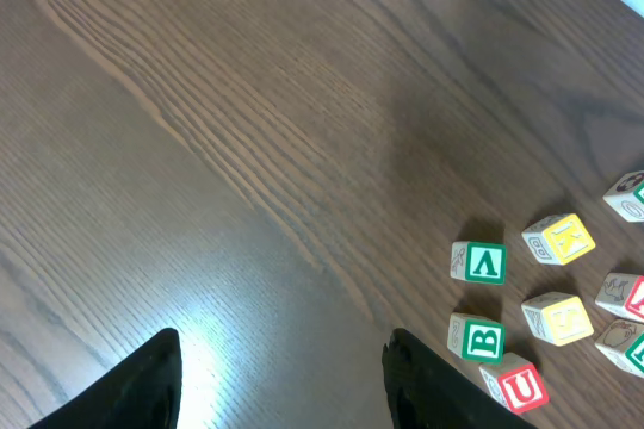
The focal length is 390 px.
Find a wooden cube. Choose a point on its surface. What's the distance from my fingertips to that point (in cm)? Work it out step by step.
Where the fingertips would meet: at (275, 352), depth ~ 9.5 cm
Wooden cube: at (630, 197), depth ~ 29.7 cm
Forward = object depth - fingertip depth = 29.7 - 9.5 = 20.2 cm
Right of the fingertips ~ 27.2 cm
Down from the fingertips ~ -4.8 cm
Total distance = sqrt(forward**2 + right**2 + down**2) = sqrt(20.2**2 + 27.2**2 + (-4.8)**2) = 34.2 cm
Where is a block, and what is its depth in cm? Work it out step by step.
Location: (558, 240)
Opposite edges: (545, 218), (570, 260)
Apparent span = sqrt((570 - 545)**2 + (260 - 218)**2) = 49 px
Real span ~ 3.6 cm
Distance from the camera = focal length * real span / apparent span = 390 * 3.6 / 49 = 28.7 cm
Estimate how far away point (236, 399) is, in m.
0.33
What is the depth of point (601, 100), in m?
0.33
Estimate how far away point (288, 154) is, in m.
0.34
